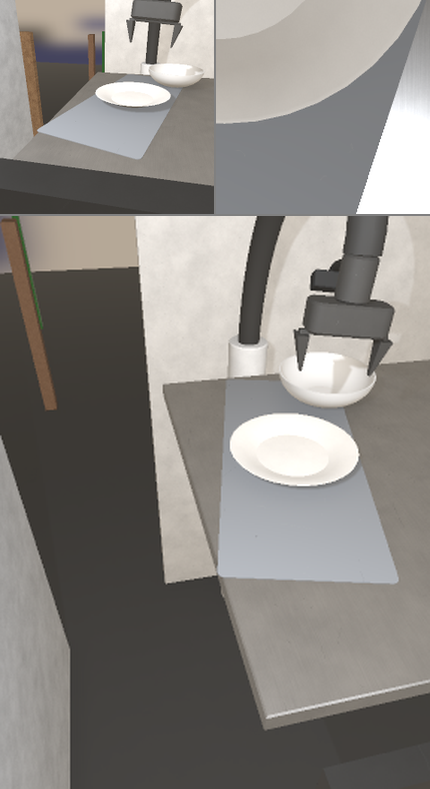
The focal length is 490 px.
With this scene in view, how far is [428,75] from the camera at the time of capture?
285 millimetres

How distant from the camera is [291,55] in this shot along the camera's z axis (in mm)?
260

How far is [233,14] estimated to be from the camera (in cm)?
25.2

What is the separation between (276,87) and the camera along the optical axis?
0.265 metres
